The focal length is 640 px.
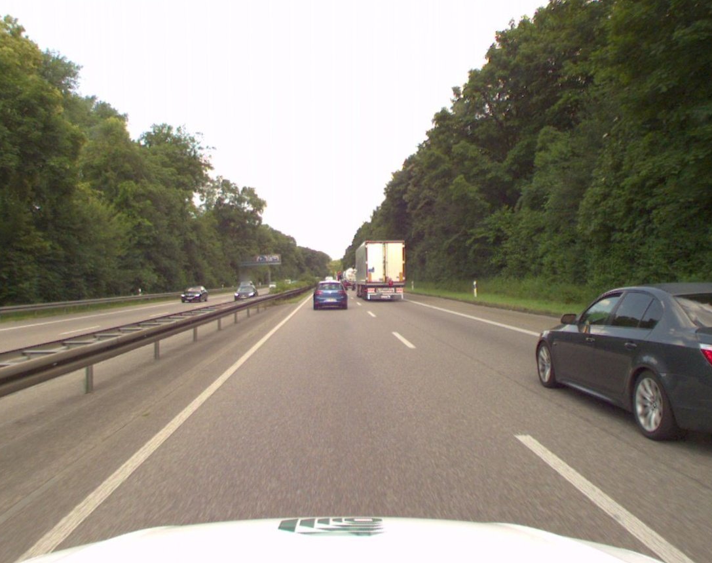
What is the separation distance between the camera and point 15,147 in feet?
96.3

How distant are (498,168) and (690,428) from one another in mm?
42650

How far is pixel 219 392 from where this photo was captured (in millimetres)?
8577

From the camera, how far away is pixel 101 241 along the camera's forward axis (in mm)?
48451

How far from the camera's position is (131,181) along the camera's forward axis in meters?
58.4

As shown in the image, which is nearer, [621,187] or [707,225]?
[707,225]

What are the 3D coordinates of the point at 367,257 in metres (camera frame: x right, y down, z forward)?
(0.61, -1.47, 40.79)

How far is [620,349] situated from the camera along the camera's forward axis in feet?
21.9

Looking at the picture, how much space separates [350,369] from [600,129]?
2382 centimetres

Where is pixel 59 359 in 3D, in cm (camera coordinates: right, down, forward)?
(-371, 96, 771)

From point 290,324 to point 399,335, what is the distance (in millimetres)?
6041

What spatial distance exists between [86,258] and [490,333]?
120 feet

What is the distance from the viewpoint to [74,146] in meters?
36.1

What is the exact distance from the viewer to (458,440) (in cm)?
604

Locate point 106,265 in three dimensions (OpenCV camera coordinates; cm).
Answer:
(-1921, -121, 4752)

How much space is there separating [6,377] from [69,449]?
1.40m

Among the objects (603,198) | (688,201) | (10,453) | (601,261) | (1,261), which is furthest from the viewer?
(1,261)

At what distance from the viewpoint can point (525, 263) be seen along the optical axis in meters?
39.0

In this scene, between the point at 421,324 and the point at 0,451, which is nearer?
the point at 0,451

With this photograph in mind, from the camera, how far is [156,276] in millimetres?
60123

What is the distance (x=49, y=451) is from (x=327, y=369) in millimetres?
5290

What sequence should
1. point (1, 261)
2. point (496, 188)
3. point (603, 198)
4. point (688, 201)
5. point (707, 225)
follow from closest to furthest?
point (688, 201) < point (707, 225) < point (603, 198) < point (1, 261) < point (496, 188)

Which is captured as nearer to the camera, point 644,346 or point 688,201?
point 644,346
